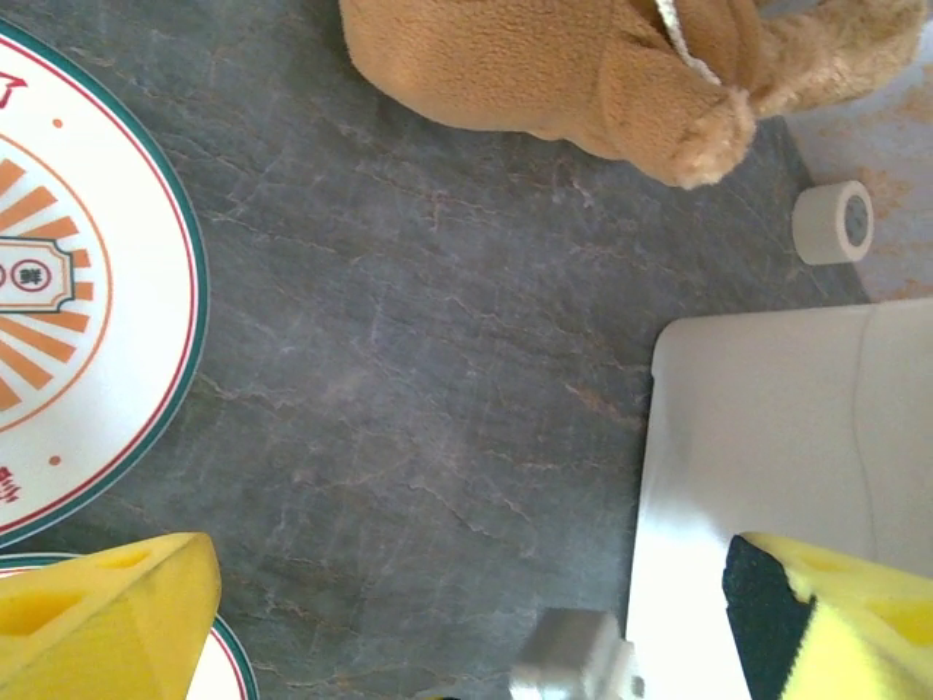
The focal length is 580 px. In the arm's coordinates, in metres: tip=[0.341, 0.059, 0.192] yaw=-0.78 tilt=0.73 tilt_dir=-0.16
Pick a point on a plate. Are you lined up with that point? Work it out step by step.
Plate: at (73, 292)
Where the gripper would land, going straight down: (218, 420)
Offset right in the picture: about -0.049 m
Offset up in the picture: about 0.053 m
Picture right, in the arm's axes = (cos(yaw), sin(yaw)) = (cos(-0.78), sin(-0.78)) = (0.711, -0.703)
Picture up, in the arm's axes = (-sin(yaw), cos(yaw)) = (0.703, 0.711)
Move = offset right * picture right + offset up * picture up = -0.049 * (0.711, -0.703) + 0.053 * (0.703, 0.711) = (0.002, 0.072) m
Target = tip + move = (0.341, 0.059) + (0.002, 0.072) = (0.343, 0.131) m
Length of the move = sqrt(0.002^2 + 0.072^2) = 0.072 m
Lined up (within 0.02 m)? 0.072 >= 0.02, so no
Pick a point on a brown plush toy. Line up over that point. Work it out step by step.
Brown plush toy: at (583, 73)
Where the gripper would land, going straight down: (218, 420)
Offset right in the picture: about 0.131 m
Offset up in the picture: about 0.142 m
Picture right, in the arm's axes = (cos(yaw), sin(yaw)) = (cos(-0.78), sin(-0.78)) = (0.711, -0.703)
Picture up, in the arm's axes = (-sin(yaw), cos(yaw)) = (0.703, 0.711)
Move = offset right * picture right + offset up * picture up = 0.131 * (0.711, -0.703) + 0.142 * (0.703, 0.711) = (0.193, 0.009) m
Target = tip + move = (0.341, 0.059) + (0.193, 0.009) = (0.534, 0.068) m
Length of the move = sqrt(0.193^2 + 0.009^2) = 0.193 m
Lined up before moving (within 0.02 m)? 0.193 >= 0.02, so no
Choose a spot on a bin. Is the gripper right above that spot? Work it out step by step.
Bin: at (773, 467)
Where the gripper would land, going straight down: (218, 420)
Offset right in the picture: about 0.258 m
Offset up in the picture: about -0.042 m
Picture right, in the arm's axes = (cos(yaw), sin(yaw)) = (cos(-0.78), sin(-0.78)) = (0.711, -0.703)
Picture up, in the arm's axes = (-sin(yaw), cos(yaw)) = (0.703, 0.711)
Move = offset right * picture right + offset up * picture up = 0.258 * (0.711, -0.703) + (-0.042) * (0.703, 0.711) = (0.154, -0.211) m
Target = tip + move = (0.341, 0.059) + (0.154, -0.211) = (0.495, -0.152) m
Length of the move = sqrt(0.154^2 + (-0.211)^2) = 0.261 m
Lined up (within 0.02 m)? 0.261 >= 0.02, so no
